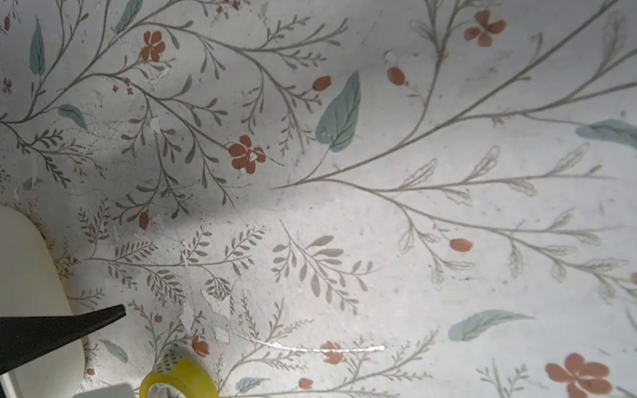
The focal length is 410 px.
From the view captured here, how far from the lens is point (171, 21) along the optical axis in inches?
7.92

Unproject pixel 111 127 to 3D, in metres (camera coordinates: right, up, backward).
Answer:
(-0.124, 0.040, -0.224)

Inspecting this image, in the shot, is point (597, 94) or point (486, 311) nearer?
point (597, 94)

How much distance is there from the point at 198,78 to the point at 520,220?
0.512 feet

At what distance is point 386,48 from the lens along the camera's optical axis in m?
0.180

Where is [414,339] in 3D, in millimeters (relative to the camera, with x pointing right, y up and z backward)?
(42, -61, -203)

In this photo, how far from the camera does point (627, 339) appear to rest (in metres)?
0.182

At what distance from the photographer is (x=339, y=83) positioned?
0.187 metres

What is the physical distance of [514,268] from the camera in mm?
186

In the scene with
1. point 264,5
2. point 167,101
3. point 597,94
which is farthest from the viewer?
point 167,101

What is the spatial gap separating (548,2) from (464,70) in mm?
31

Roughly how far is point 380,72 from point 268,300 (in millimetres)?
121

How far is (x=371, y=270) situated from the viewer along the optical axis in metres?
0.202

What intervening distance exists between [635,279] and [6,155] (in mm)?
349

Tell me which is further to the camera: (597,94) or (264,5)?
(264,5)

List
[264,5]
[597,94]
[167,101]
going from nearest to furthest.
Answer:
1. [597,94]
2. [264,5]
3. [167,101]

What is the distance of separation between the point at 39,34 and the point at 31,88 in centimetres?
3.3

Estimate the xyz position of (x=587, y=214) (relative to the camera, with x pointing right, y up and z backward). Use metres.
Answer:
(0.096, -0.005, -0.176)

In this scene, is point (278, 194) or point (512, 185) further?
point (278, 194)

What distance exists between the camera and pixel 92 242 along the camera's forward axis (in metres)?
0.247

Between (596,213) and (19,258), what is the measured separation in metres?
0.297

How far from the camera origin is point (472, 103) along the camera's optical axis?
0.581 ft

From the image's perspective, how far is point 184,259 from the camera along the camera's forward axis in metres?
0.230
